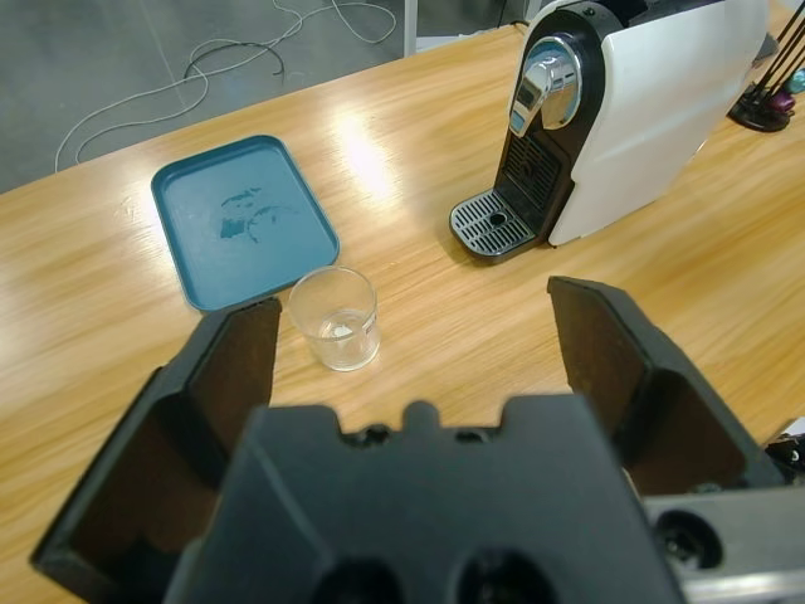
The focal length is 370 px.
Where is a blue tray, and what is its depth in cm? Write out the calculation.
Pixel: (247, 227)
Edges: (168, 245), (313, 197)
Apparent size = √((313 - 168)² + (245 - 197)²) = 153 px
Actual size ≈ 17.3 cm
Depth = focal length × actual size / apparent size = 370 × 17.3 / 153 = 41.8 cm
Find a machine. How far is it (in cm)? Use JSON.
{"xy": [624, 82], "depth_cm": 26.5}
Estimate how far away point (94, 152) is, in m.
1.557
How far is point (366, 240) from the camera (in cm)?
43.9
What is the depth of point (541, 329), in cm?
39.1
